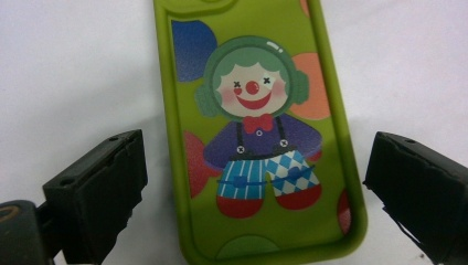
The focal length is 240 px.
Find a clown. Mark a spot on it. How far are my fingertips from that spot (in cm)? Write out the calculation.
Where the fingertips would meet: at (254, 148), depth ≈ 11.4 cm
Clown: at (254, 125), depth ≈ 10.1 cm
Ahead = object depth − fingertip depth = 10.1 − 11.4 = -1.3 cm
Right of the fingertips ≈ -0.1 cm
Down from the fingertips ≈ -1.1 cm
Total distance = √(ahead² + right² + down²) = √((-1.3)² + (-0.1)² + (-1.1)²) = 1.7 cm
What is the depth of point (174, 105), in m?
0.10
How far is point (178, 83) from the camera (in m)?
0.10
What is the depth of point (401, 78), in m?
0.12
